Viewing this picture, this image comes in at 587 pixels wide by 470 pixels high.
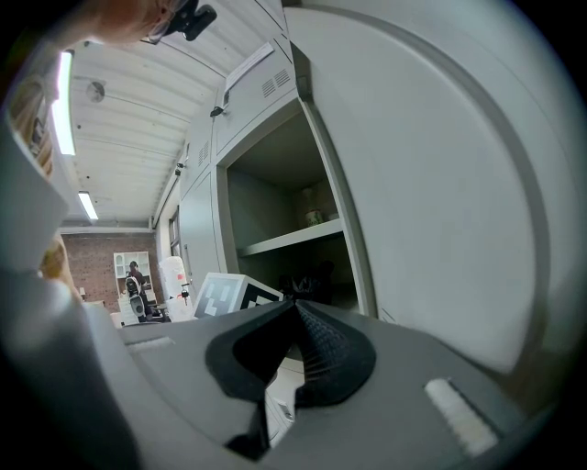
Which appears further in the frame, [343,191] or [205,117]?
[205,117]

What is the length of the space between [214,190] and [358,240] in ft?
1.053

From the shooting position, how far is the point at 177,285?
1.275 metres

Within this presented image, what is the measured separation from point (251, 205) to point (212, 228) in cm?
14.0

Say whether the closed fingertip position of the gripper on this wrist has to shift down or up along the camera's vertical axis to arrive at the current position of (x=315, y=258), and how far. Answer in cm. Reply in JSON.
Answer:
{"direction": "down", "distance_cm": 5.6}

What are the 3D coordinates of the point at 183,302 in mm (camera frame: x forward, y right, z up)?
(1239, -1280, -792)

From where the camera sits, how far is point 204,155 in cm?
34.2

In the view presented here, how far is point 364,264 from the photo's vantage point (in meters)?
0.137

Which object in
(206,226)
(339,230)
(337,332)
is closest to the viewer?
(337,332)

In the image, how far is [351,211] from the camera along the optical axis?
0.145m

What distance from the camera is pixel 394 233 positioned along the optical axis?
74 millimetres

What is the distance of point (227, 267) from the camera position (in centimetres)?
26.7

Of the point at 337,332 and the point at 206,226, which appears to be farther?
the point at 206,226

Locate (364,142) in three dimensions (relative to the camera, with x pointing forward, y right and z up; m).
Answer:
(0.077, 0.046, 0.060)

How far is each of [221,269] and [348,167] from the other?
0.300 meters

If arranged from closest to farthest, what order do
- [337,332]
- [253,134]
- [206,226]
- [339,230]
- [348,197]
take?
[337,332] → [348,197] → [339,230] → [253,134] → [206,226]

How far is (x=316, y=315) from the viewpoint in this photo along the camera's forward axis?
0.267 ft

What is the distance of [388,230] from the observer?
82 mm

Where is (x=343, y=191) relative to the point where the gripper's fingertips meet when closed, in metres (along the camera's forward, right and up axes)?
(0.041, 0.061, 0.100)

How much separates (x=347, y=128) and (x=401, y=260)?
4.30 inches

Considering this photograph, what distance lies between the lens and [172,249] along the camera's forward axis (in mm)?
2986

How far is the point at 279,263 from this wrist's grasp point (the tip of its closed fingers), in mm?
336

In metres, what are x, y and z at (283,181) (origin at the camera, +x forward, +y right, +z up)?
(0.502, -0.044, 0.196)

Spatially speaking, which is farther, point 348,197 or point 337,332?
point 348,197

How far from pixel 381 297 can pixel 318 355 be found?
0.274 ft

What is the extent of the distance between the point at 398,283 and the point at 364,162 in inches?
3.46

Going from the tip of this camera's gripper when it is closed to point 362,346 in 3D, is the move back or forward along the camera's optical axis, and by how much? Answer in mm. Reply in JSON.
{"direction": "back", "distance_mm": 58}
